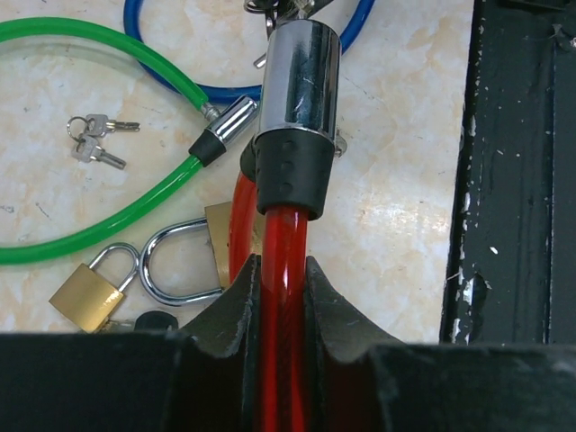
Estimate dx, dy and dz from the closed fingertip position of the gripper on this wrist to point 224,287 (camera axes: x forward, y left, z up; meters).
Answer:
(0.099, 0.039, -0.026)

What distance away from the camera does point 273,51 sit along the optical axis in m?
0.119

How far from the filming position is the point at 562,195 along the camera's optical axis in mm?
287

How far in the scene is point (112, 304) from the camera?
24.4 centimetres

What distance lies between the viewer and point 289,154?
0.107 m

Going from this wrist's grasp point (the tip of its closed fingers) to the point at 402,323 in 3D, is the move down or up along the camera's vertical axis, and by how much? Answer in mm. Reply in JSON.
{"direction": "down", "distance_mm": 53}

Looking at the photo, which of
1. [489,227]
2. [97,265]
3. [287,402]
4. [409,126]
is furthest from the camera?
[409,126]

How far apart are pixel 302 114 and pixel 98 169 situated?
0.731 ft

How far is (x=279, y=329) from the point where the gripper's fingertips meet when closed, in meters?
0.047

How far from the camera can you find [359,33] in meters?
0.325

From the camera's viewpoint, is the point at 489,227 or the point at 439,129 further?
the point at 439,129

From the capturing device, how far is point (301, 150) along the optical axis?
0.352ft

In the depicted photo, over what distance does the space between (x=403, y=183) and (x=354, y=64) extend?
10.8cm

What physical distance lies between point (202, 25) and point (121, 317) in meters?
0.237

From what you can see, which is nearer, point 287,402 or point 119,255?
point 287,402

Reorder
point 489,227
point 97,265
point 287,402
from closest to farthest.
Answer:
point 287,402 → point 97,265 → point 489,227

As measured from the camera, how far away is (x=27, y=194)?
0.273 m

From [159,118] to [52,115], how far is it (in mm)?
81

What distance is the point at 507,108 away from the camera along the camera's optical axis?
1.014 ft

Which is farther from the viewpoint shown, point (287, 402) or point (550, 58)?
point (550, 58)

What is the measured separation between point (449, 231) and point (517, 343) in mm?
86

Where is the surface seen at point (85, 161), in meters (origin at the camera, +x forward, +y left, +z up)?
(0.280, 0.148, 0.040)

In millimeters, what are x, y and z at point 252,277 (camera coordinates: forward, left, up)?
(116, 11, -18)

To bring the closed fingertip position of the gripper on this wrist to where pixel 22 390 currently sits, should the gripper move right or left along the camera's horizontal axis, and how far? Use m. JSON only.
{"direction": "left", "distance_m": 0.020}

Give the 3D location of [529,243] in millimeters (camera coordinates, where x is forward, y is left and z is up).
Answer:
(280, -174, -20)

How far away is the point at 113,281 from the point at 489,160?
286 millimetres

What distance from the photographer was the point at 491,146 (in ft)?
0.984
